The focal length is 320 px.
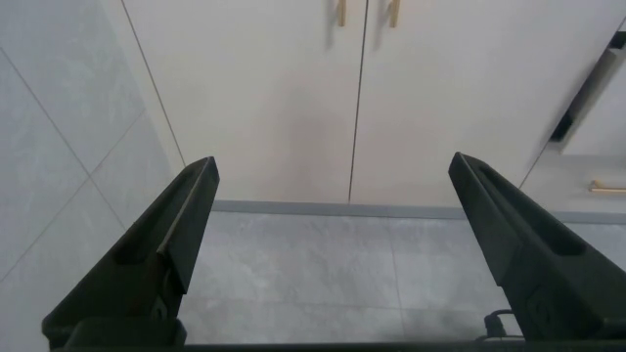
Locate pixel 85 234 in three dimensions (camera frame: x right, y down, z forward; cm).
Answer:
(-37.0, 8.9, 51.9)

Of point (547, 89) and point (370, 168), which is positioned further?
point (370, 168)

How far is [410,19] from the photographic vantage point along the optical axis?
51.8cm

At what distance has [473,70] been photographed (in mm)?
573

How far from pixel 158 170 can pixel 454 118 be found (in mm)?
654

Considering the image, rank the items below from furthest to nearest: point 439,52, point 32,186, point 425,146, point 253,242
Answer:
point 253,242, point 425,146, point 439,52, point 32,186

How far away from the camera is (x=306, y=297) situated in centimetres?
80.7

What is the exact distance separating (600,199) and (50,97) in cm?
115.9

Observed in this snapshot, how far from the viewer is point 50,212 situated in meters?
0.451

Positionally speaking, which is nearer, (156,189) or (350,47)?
(350,47)

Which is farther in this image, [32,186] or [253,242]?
[253,242]

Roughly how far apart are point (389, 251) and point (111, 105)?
29.03 inches

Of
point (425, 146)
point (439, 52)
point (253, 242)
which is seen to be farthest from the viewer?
point (253, 242)

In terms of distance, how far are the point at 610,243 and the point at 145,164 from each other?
3.926 feet

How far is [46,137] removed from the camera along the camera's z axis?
438 millimetres

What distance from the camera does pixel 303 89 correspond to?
2.038 feet

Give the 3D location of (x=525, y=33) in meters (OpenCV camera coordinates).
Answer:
(0.354, -0.242, 0.524)

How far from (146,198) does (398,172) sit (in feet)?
1.873

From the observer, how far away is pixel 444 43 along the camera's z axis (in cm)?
54.3

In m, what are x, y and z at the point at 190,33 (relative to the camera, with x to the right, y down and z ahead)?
(-0.213, -0.256, 0.558)

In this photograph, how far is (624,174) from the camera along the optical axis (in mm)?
737

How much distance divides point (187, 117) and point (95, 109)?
7.23 inches

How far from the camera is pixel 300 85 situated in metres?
0.616
